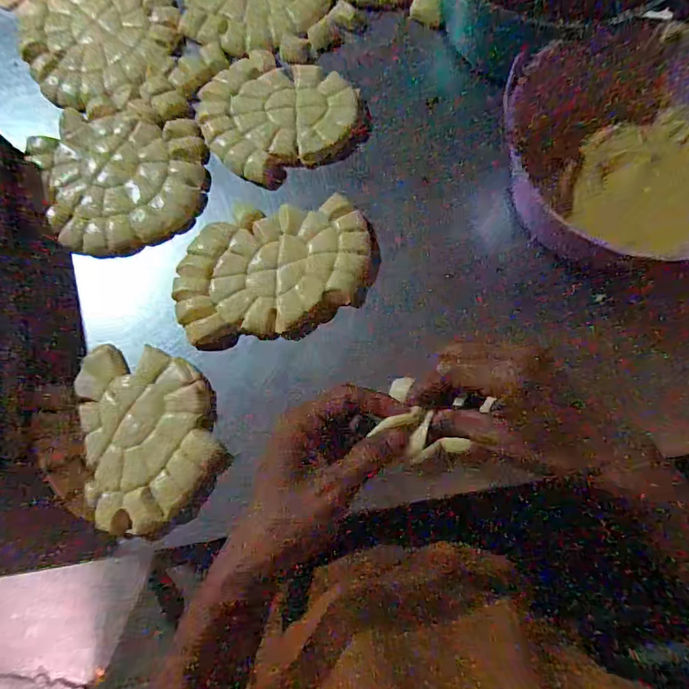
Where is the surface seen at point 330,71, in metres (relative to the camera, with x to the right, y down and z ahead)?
(-0.019, -0.377, 0.612)

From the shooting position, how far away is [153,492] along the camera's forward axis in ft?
1.638

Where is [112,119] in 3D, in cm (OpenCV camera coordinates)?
(-31.0, -30.1, 59.5)

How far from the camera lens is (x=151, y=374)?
0.529m

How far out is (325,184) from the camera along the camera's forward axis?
583mm

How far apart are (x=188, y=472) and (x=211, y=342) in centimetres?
15.2

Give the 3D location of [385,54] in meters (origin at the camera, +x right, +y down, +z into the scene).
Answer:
(0.057, -0.406, 0.621)

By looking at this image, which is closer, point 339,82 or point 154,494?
point 154,494

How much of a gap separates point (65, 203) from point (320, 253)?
13.51 inches

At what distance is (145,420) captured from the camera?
0.512 m

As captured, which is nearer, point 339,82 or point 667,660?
point 667,660

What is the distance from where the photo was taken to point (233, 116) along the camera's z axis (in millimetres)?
599

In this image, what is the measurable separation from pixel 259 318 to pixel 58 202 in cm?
31.4

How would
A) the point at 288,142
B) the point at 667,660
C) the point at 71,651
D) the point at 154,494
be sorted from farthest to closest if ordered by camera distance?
the point at 71,651
the point at 288,142
the point at 154,494
the point at 667,660

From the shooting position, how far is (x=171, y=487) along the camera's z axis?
50.2 centimetres

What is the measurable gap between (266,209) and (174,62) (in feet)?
0.851

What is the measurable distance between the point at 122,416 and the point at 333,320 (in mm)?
269

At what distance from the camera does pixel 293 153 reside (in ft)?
1.924

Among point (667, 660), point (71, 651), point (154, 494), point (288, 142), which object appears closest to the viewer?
point (667, 660)

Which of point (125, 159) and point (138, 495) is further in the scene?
point (125, 159)

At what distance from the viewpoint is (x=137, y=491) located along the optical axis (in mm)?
500

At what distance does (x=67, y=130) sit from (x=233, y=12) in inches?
11.14

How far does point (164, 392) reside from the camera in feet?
1.708
